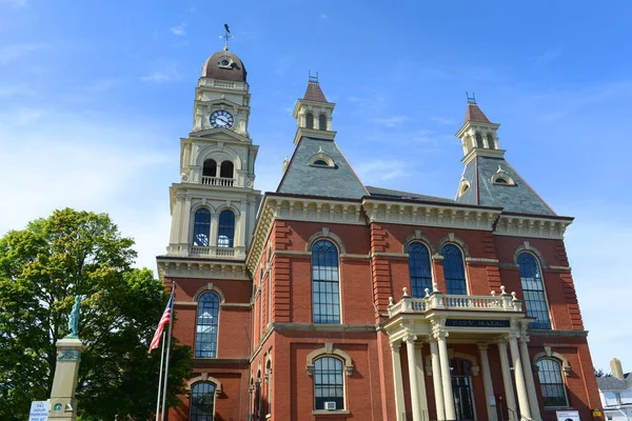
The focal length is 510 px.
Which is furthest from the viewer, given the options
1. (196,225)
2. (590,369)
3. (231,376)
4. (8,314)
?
(196,225)

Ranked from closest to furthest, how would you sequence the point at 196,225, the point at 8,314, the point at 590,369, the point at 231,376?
the point at 8,314
the point at 590,369
the point at 231,376
the point at 196,225

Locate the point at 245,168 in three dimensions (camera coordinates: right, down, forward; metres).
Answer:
(-5.99, -3.56, 43.56)

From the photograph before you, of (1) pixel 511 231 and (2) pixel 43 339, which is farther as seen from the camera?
(1) pixel 511 231

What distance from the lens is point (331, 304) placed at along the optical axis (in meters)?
25.8

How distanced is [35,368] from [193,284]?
13666 millimetres

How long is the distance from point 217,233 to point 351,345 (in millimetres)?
18928

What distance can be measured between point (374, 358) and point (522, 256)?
11.7 m

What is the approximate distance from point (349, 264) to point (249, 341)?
38.9ft

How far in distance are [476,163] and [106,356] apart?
1023 inches

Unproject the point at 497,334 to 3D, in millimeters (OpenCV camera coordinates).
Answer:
(8527, 5808, 23906)

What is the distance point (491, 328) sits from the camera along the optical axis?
76.9ft

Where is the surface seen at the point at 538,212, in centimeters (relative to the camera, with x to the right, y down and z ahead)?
(1398, 10, 3197)

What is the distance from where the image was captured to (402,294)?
2586cm

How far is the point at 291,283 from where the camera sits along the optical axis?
84.1ft

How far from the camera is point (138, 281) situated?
87.2ft

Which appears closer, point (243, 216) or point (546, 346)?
point (546, 346)

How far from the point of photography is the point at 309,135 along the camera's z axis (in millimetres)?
33000

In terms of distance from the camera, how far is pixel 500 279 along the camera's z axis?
2872 centimetres

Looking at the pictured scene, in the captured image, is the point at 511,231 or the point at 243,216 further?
the point at 243,216

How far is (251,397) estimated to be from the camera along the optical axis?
3177cm

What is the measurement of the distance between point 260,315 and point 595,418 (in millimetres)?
18870

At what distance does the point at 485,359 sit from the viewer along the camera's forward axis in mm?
25047
